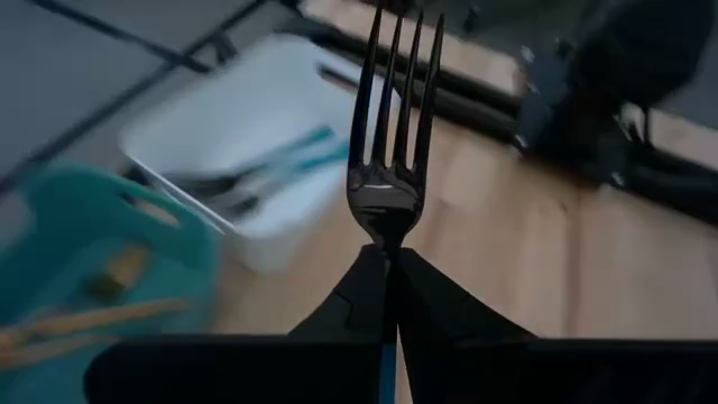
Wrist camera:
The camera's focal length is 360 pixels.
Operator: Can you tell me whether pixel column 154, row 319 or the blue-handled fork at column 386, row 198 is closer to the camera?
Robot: The blue-handled fork at column 386, row 198
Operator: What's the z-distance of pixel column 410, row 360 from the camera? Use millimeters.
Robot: Approx. 85 millimeters
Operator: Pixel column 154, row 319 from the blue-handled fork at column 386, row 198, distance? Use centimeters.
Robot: Approx. 23.4 centimeters
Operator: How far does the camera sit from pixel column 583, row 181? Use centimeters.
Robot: Approx. 40.6 centimeters
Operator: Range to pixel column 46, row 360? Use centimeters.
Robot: Approx. 23.8 centimeters
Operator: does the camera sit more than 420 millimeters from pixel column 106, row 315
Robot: Nope
